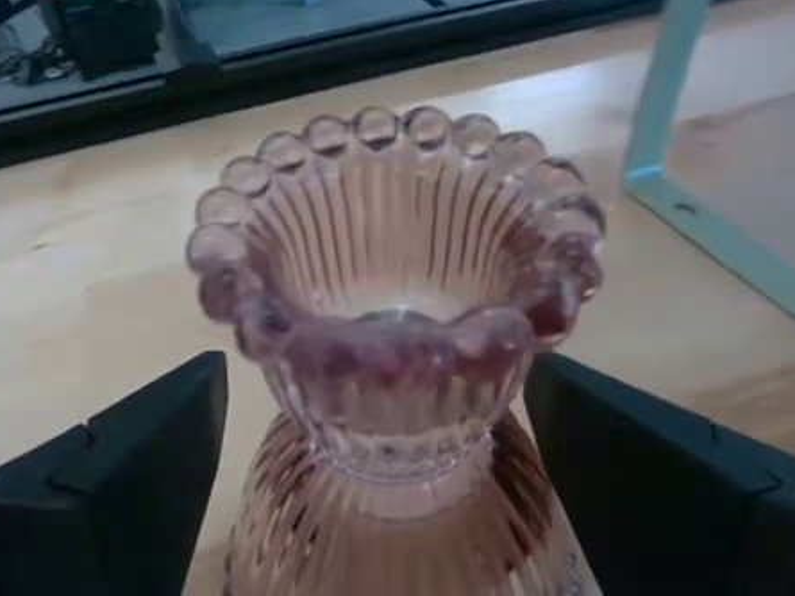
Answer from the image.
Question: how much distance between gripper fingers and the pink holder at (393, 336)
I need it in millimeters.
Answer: 36 millimeters

